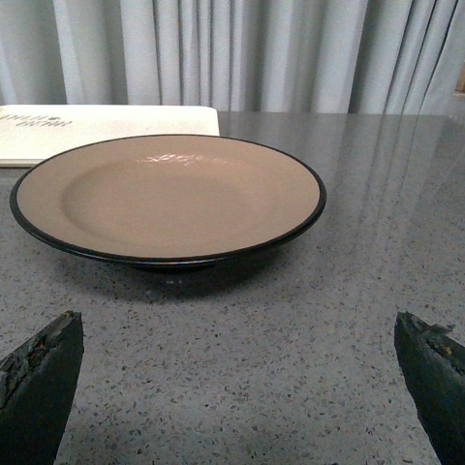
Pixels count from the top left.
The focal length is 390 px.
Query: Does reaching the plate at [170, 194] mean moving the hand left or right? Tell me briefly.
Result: For alignment with the plate at [170, 194], the direction of travel is left.
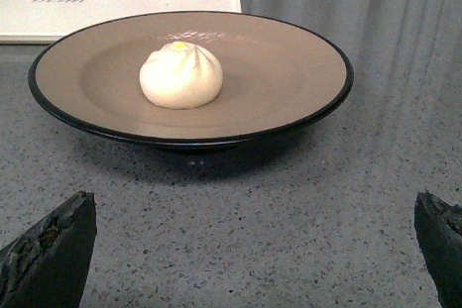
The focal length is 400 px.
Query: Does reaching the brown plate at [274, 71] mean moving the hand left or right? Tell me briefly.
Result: For alignment with the brown plate at [274, 71], the direction of travel is right.
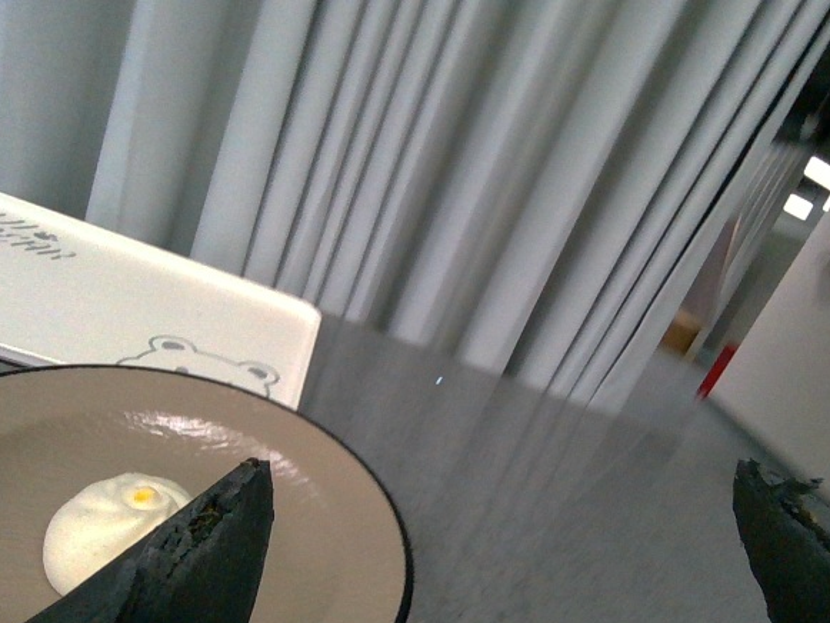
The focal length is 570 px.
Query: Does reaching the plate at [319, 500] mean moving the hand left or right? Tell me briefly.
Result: For alignment with the plate at [319, 500], the direction of travel is left.
